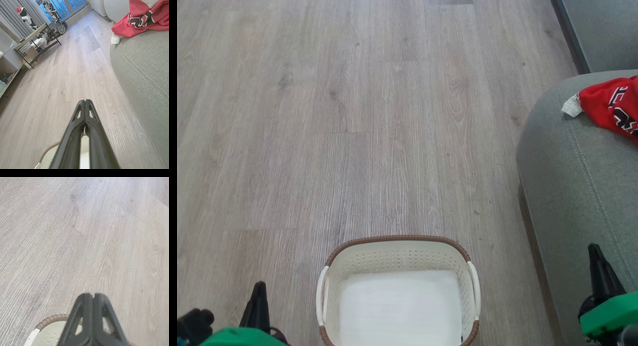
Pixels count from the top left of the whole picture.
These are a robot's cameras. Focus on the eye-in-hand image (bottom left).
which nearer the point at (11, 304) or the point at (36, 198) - the point at (11, 304)
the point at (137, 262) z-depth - 915 mm
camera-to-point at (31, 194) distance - 852 mm
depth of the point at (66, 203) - 916 mm
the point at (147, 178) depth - 1452 mm
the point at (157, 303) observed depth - 832 mm
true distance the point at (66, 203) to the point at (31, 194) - 125 mm
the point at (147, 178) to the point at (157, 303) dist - 874 mm
